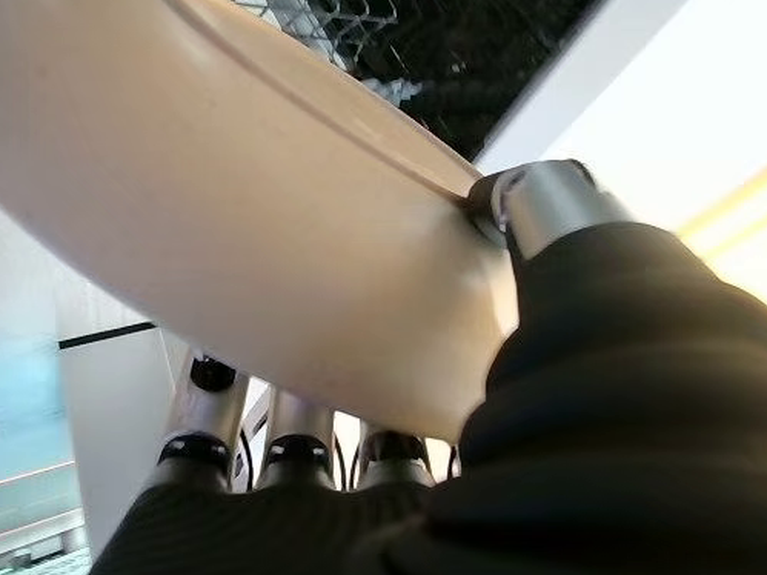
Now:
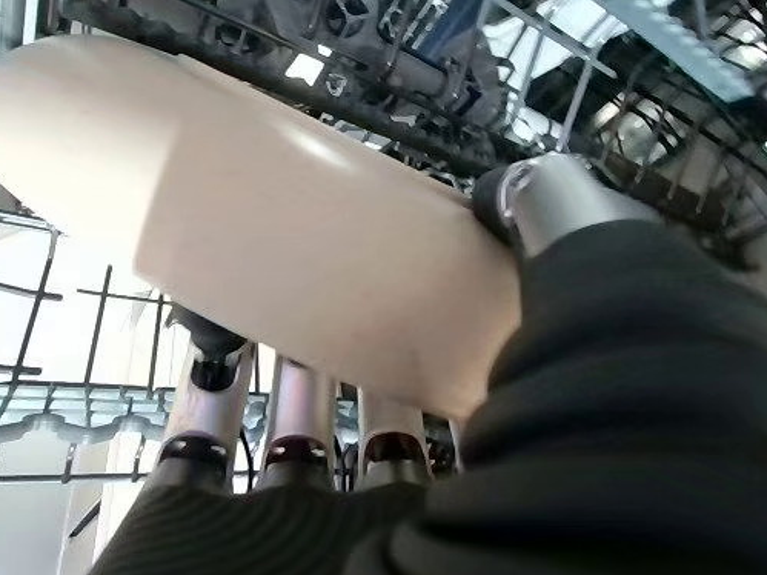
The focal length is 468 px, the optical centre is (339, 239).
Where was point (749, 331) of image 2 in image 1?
on the gripper
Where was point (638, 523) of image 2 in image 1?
on the gripper
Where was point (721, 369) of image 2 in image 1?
on the gripper
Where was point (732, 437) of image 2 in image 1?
on the gripper
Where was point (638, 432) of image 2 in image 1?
on the gripper
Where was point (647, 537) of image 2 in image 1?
on the gripper
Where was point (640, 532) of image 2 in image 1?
on the gripper
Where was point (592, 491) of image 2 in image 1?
on the gripper
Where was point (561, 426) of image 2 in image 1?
on the gripper
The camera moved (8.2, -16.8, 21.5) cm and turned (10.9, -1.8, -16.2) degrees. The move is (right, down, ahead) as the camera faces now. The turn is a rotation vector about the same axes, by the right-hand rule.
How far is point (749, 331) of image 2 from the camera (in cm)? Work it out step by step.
Same point in image 1: it moves with the camera, so can't triangulate
Estimated depth ≈ 4.7 cm
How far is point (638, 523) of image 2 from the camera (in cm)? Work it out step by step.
Same point in image 1: it moves with the camera, so can't triangulate
Estimated depth ≈ 3.9 cm
